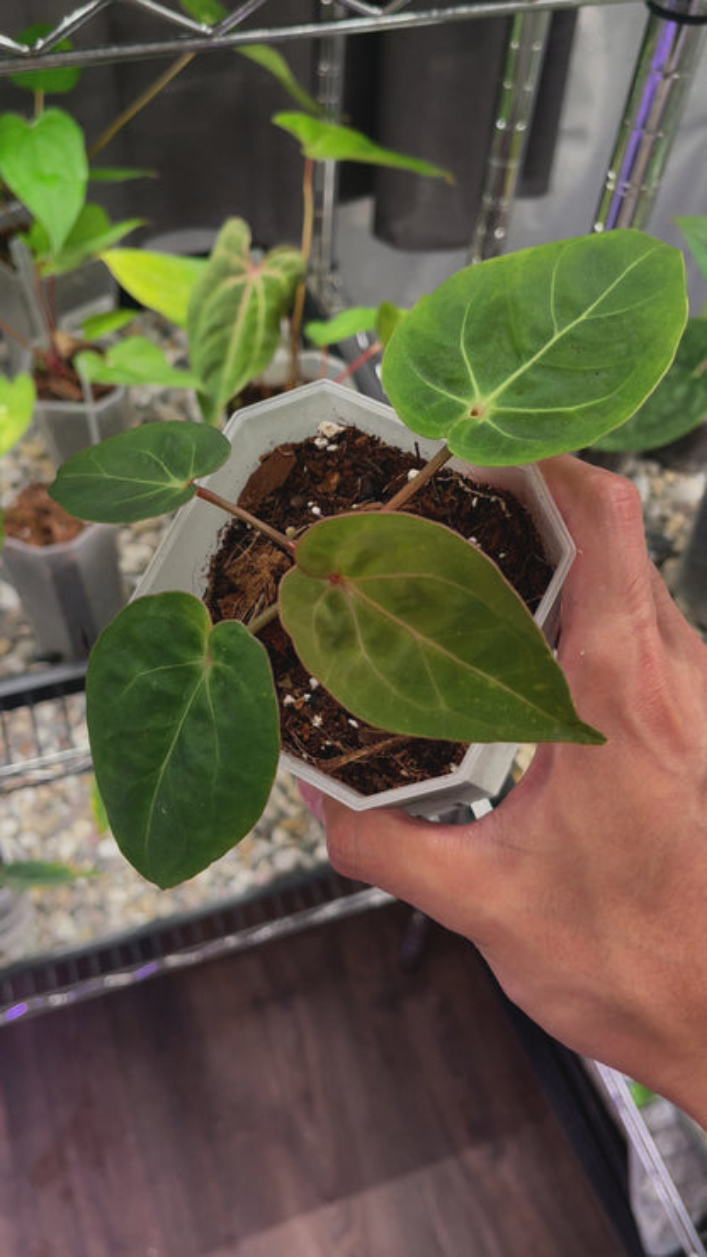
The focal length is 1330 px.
How long is the heart-shaped leaf at column 424, row 636 at its longest point in centimetres? Roughly is fine. Number only.
7
Quick check: how far is the anthurium plant at column 379, row 563 from the heart-shaped leaf at column 424, row 636 in centimetres? Roughly is fine. Number only.
2
Any idea how wide the gray nursery pot at column 388, row 428 is in centimetres? Roughly is fine. Number only.
10
Seen from the camera, which is farther off, the gray nursery pot at column 388, row 428 or the anthurium plant at column 379, row 563?
gray nursery pot
